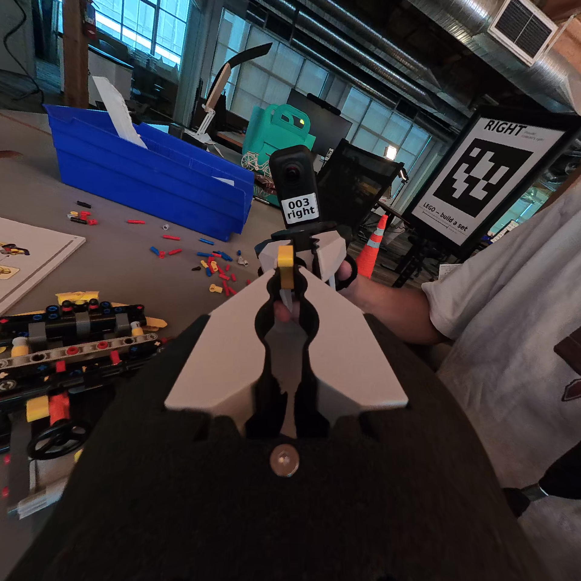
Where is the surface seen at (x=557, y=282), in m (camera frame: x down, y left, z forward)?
(-0.008, -0.288, 0.263)

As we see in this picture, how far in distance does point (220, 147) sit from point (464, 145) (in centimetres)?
126.0

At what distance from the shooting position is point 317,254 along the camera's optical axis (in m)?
0.164

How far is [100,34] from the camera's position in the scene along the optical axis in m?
4.320

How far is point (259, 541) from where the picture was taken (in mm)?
40

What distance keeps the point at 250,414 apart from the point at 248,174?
58.6cm

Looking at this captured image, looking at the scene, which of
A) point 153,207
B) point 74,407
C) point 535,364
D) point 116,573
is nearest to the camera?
point 116,573

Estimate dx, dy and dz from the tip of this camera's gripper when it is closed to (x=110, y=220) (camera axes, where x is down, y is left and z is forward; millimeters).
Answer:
(-88, 262, 202)

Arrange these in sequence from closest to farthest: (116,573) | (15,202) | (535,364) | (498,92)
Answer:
(116,573)
(535,364)
(15,202)
(498,92)

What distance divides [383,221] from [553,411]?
2.006 meters

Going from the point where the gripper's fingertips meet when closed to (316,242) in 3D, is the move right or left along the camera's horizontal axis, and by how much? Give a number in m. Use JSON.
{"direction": "right", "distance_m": 0.021}

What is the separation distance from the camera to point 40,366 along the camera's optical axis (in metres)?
0.149

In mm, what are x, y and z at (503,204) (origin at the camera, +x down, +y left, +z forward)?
(-190, -468, 536)

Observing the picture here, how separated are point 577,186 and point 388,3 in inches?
222.38

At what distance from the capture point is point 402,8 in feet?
11.918

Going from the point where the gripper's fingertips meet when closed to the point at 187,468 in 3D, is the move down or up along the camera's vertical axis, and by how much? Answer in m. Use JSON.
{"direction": "down", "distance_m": 0.050}

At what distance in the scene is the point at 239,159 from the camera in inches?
54.10

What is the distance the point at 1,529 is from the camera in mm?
113

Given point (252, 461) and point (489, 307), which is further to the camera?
point (489, 307)

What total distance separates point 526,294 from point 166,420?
39.3 cm

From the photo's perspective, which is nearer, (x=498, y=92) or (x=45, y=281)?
(x=45, y=281)

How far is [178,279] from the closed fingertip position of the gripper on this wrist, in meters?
0.213

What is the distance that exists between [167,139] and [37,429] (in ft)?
1.858

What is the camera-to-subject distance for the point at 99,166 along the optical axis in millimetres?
367

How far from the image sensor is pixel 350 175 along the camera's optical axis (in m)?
1.253

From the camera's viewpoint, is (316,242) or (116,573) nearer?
(116,573)

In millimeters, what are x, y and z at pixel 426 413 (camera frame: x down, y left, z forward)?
(31, -35, 62)
